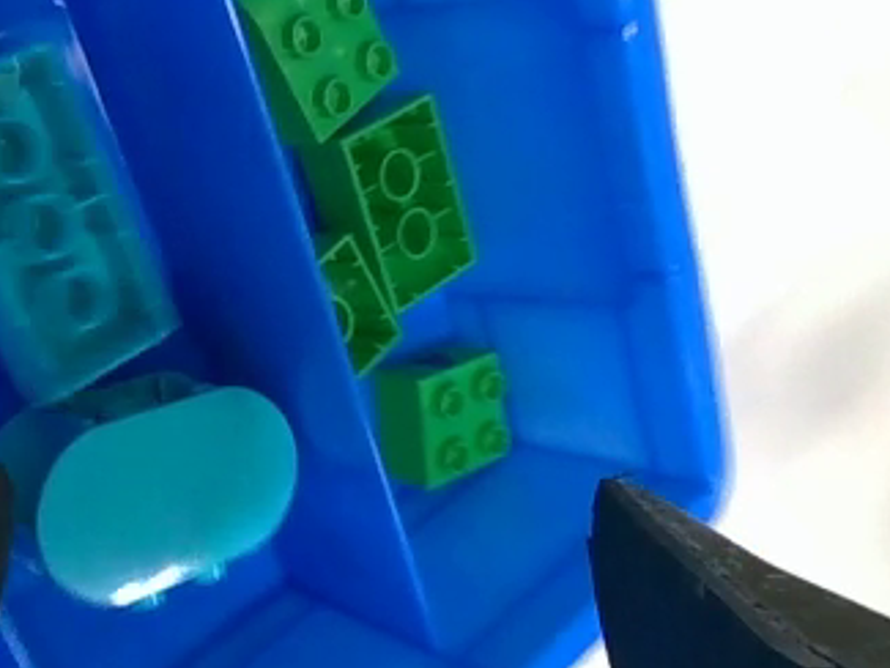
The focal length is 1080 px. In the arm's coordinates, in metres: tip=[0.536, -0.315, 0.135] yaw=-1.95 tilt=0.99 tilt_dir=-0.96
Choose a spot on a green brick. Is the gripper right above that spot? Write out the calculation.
Green brick: pixel (442, 417)
Going straight down, the gripper lands at: (40, 428)
Gap right in the image ≈ 0.115 m
Gap up in the image ≈ -0.008 m
Image right, in the arm's axes = (cos(yaw), sin(yaw)) = (cos(-1.95), sin(-1.95)) = (-0.370, -0.929)
Image up, in the arm's axes = (-sin(yaw), cos(yaw)) = (0.929, -0.370)
Move = gap right × image right + gap up × image up = 0.115 × (-0.370, -0.929) + (-0.008) × (0.929, -0.370) = (-0.050, -0.104) m
New position = tip + move = (0.536, -0.315) + (-0.050, -0.104) = (0.486, -0.419) m
Distance to move = √((-0.050)² + (-0.104)²) = 0.115 m
Lined up (within 0.02 m)? 0.115 ≥ 0.02, so no
